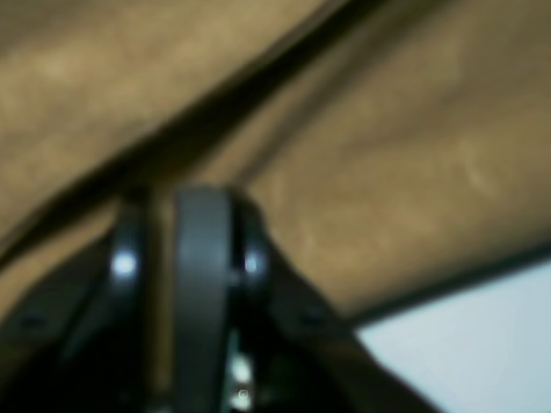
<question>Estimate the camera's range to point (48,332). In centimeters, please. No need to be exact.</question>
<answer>8 cm.</answer>
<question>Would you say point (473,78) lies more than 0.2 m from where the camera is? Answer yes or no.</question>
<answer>No.</answer>
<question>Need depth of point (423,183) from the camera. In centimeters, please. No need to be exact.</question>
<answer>13 cm.</answer>
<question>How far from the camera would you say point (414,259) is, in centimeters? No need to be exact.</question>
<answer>13 cm.</answer>
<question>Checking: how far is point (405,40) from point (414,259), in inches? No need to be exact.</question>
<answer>2 in.</answer>
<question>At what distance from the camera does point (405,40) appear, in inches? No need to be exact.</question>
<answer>5 in.</answer>
